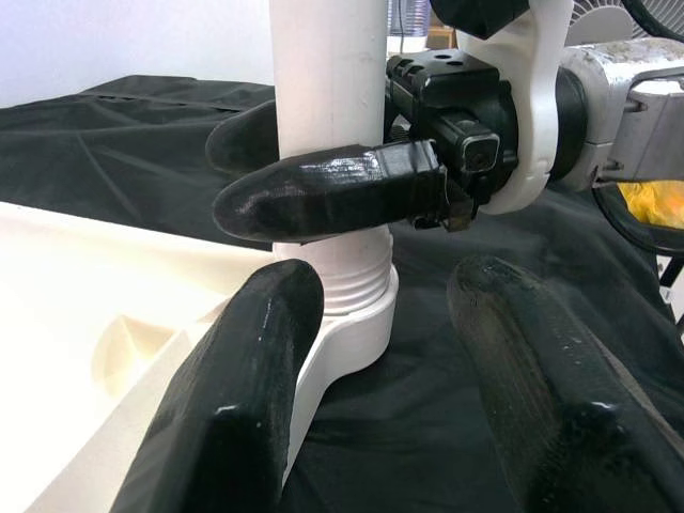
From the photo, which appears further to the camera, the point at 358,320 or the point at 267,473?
the point at 358,320

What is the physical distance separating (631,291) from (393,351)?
145 mm

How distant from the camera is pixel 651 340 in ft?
0.706

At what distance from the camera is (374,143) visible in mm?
147

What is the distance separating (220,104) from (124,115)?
104 mm

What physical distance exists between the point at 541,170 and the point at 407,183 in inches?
2.06

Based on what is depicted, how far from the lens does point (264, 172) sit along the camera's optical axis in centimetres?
12.9

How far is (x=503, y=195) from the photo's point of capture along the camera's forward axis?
0.159 metres

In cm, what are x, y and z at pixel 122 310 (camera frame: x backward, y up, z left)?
(-21.0, -2.6, 10.8)

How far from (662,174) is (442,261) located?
0.121 metres

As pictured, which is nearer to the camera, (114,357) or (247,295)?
(247,295)

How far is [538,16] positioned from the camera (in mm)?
124

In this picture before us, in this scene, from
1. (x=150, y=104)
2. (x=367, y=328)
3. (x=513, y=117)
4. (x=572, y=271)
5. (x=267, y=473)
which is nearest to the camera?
(x=267, y=473)

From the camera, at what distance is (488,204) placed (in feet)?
0.545

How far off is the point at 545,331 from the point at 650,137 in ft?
0.437

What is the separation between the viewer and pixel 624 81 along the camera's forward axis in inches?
5.81

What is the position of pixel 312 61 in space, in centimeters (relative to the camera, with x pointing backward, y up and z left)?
(-13.2, 6.0, 1.0)

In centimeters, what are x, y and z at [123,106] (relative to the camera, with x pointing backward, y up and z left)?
(-48.6, 17.0, 25.0)

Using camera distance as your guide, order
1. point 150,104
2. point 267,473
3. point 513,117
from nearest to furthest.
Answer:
point 267,473
point 513,117
point 150,104

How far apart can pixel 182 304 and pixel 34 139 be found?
1.021 ft

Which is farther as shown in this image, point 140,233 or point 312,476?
point 140,233

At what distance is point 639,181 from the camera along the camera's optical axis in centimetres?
16.7

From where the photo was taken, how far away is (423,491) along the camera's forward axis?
15.3 centimetres
